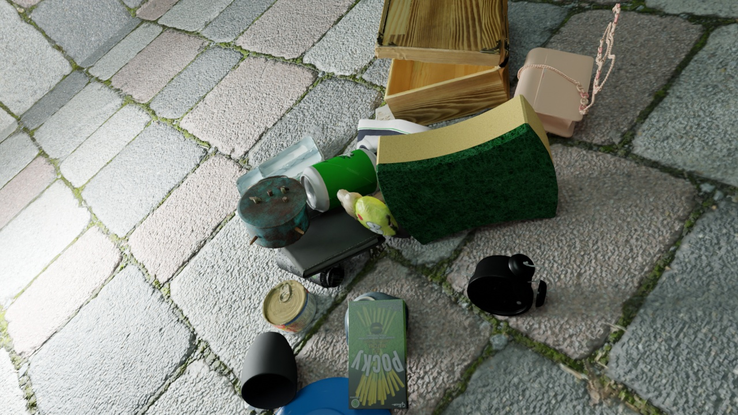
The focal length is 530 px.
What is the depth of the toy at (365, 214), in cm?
87.7
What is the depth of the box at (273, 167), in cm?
112.1
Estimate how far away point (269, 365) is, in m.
0.792
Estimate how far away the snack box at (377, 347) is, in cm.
75.1
